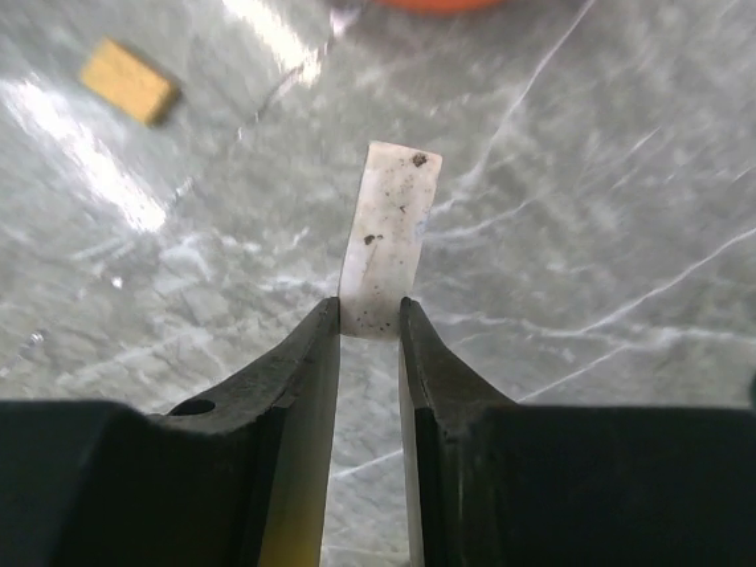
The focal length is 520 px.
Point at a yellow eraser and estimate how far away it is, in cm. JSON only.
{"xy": [114, 73], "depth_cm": 21.7}
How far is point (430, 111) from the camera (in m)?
0.245
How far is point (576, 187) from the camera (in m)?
0.259
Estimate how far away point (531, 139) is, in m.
0.252
